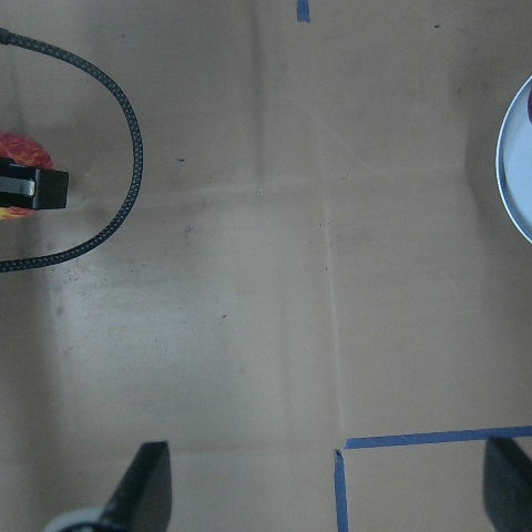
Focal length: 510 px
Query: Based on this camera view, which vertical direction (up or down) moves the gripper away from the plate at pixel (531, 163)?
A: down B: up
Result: A
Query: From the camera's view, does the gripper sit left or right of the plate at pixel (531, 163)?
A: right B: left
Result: B
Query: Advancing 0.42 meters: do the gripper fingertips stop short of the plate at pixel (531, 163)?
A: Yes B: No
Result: B
